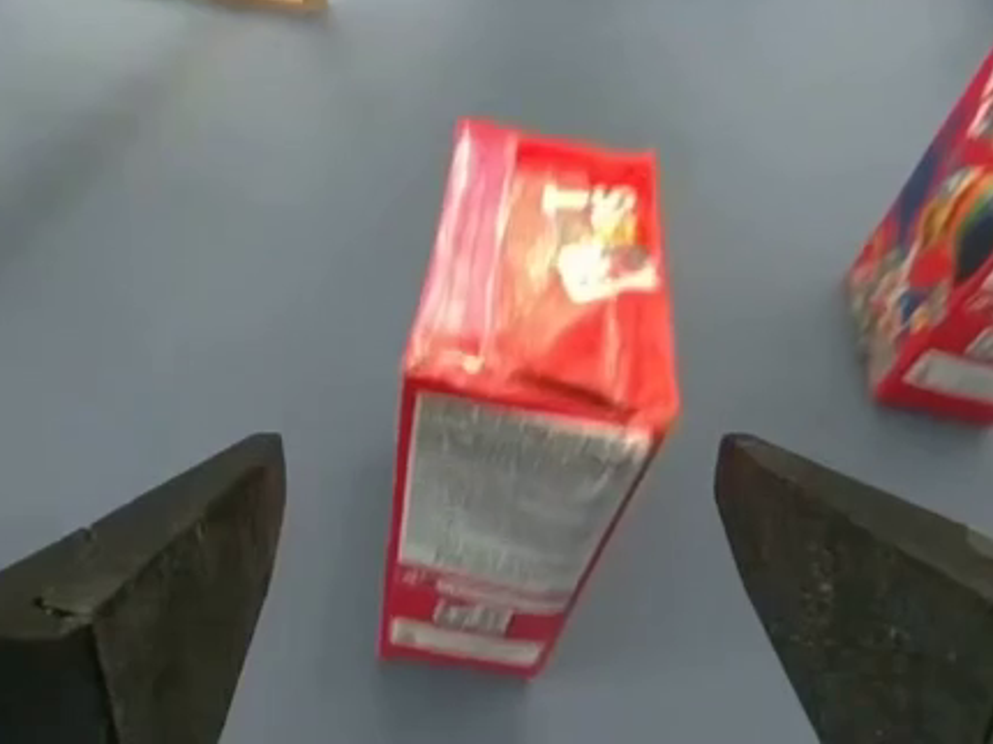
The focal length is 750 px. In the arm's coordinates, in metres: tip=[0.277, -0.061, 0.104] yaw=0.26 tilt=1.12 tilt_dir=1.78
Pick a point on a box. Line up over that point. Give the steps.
Box: at (539, 407)
Spot straight below the gripper: (433, 714)
Gap right in the picture ≈ 0.005 m
Gap up in the picture ≈ 0.008 m
Picture right, in the arm's axes = (cos(yaw), sin(yaw)) = (cos(0.26), sin(0.26)) = (0.966, 0.257)
Picture up, in the arm's axes = (-sin(yaw), cos(yaw)) = (-0.257, 0.966)
Move = gap right × picture right + gap up × picture up = 0.005 × (0.966, 0.257) + 0.008 × (-0.257, 0.966) = (0.003, 0.009) m
Target = tip + move = (0.277, -0.061) + (0.003, 0.009) = (0.280, -0.052) m
Distance to move = √(0.003² + 0.009²) = 0.009 m
Lined up before the move (within 0.02 m)? 0.009 < 0.02, so yes
